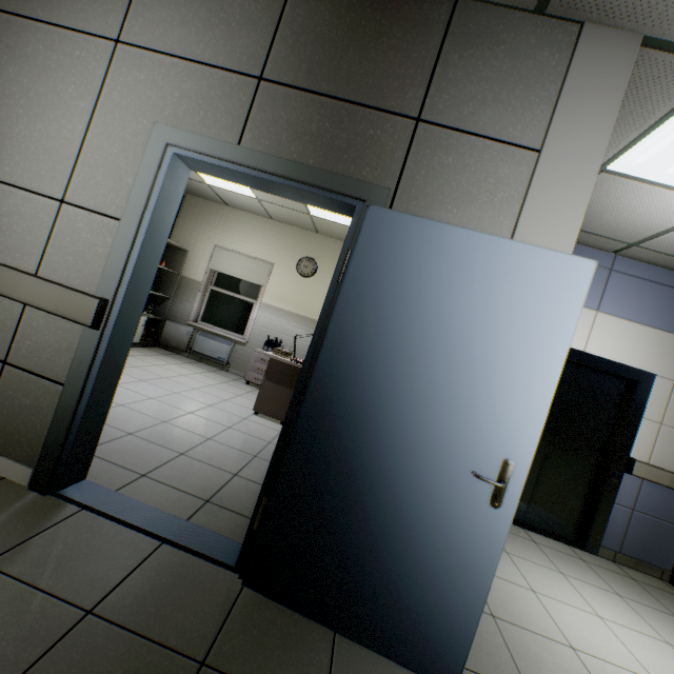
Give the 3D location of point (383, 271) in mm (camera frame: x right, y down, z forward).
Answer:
(233, -327, 1674)

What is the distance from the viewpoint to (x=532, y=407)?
152 cm

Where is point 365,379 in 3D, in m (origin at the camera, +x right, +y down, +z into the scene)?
(0.14, 0.21, 1.65)

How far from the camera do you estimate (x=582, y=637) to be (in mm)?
2227

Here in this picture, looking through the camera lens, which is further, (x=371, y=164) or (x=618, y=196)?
(x=618, y=196)

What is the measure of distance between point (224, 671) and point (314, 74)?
111 inches

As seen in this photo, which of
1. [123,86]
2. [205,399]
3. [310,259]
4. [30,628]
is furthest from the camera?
[310,259]

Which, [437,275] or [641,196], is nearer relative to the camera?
[437,275]

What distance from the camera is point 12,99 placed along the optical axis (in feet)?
6.70

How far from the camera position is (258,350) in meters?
6.38

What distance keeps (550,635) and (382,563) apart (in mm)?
1514

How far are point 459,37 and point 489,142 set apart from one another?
1.98ft

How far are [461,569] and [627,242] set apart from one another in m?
3.84

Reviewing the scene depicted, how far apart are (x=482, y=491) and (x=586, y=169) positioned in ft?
5.45

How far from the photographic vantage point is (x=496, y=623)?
6.82ft

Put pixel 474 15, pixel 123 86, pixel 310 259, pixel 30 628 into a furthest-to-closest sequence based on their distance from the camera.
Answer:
1. pixel 310 259
2. pixel 123 86
3. pixel 474 15
4. pixel 30 628

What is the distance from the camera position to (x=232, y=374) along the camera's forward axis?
6.89 meters

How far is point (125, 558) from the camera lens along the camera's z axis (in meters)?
1.65

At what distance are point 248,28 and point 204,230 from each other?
18.9 ft

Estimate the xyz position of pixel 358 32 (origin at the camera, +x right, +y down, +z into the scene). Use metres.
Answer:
(0.12, -1.68, 1.86)

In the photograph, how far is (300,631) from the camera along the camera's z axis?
1.58 metres

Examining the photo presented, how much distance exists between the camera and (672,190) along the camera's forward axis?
104 inches
